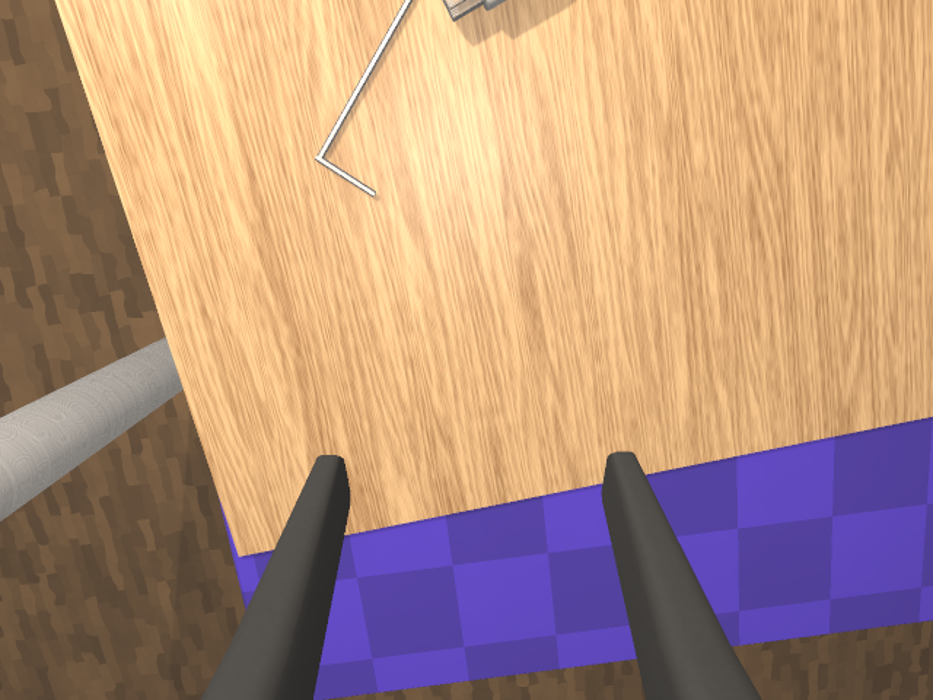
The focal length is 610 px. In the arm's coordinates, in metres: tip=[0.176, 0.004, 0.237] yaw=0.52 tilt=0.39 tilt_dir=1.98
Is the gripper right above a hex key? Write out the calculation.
Hex key: pixel (353, 99)
Spot straight below the gripper: (454, 296)
Error right in the image ≈ -0.043 m
Error up in the image ≈ 0.088 m
Image right, in the arm's axes = (cos(yaw), sin(yaw)) = (cos(0.52), sin(0.52)) = (0.868, 0.497)
Image up, in the arm's axes = (-sin(yaw), cos(yaw)) = (-0.497, 0.868)
Move = error right × image right + error up × image up = -0.043 × (0.868, 0.497) + 0.088 × (-0.497, 0.868) = (-0.081, 0.055) m
New position = tip + move = (0.176, 0.004) + (-0.081, 0.055) = (0.095, 0.059) m
Distance to move = √((-0.081)² + 0.055²) = 0.098 m
Lined up (within 0.02 m)? 0.098 ≥ 0.02, so no
